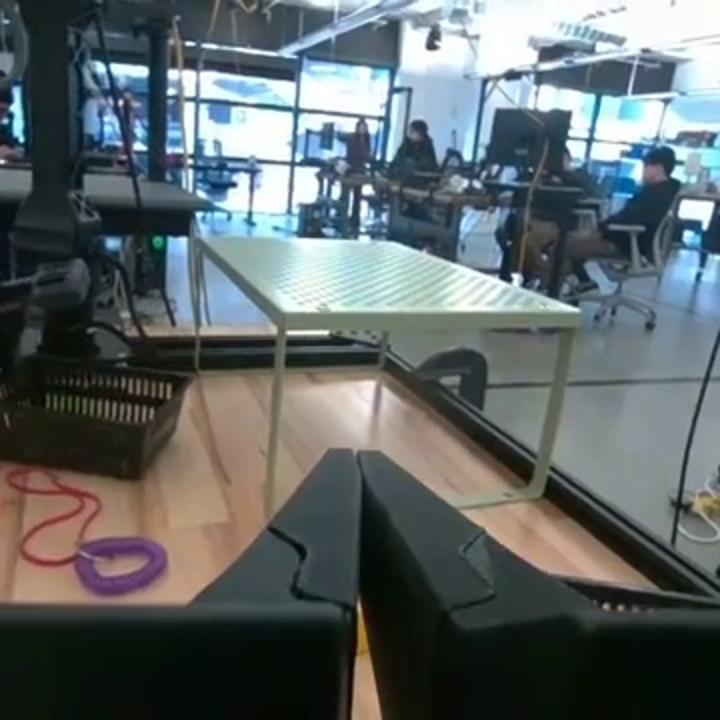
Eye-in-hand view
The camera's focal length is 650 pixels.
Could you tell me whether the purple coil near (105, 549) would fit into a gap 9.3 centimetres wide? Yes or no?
yes

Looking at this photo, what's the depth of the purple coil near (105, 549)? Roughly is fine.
Looks like 0.40 metres.

